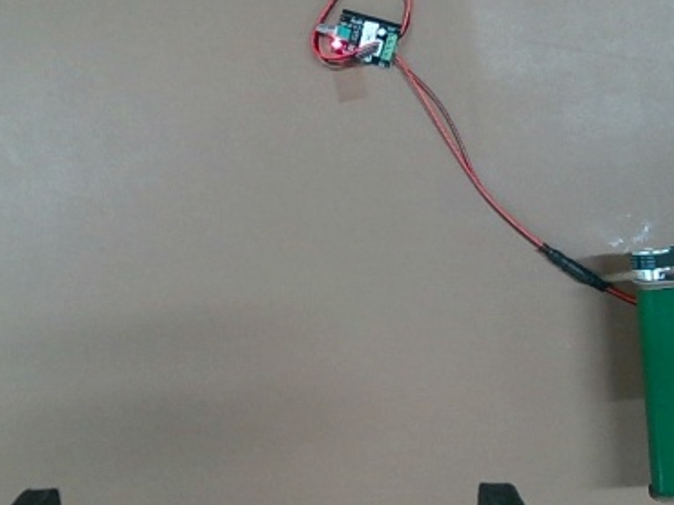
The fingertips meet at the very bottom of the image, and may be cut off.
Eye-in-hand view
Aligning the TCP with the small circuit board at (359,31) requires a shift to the right.
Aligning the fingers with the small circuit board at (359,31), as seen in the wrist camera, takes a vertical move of 18.7 centimetres up.
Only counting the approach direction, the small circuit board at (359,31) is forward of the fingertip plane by 40.6 centimetres.
